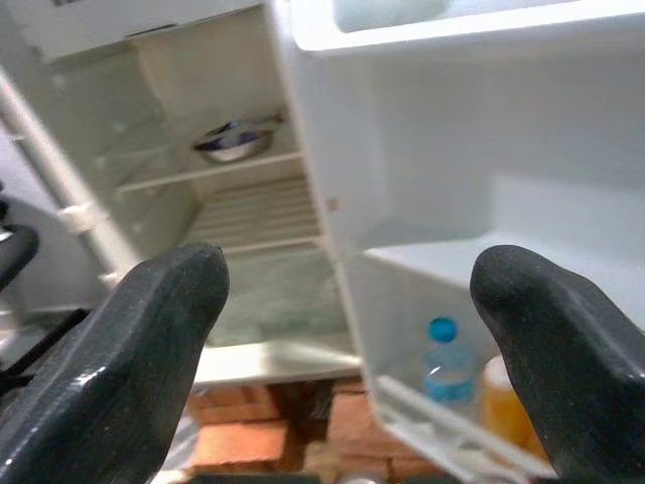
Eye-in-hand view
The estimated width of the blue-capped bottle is 2.2 in.
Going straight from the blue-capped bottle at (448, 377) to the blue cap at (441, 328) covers 2.8 in.
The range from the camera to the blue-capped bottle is 19.5 in.
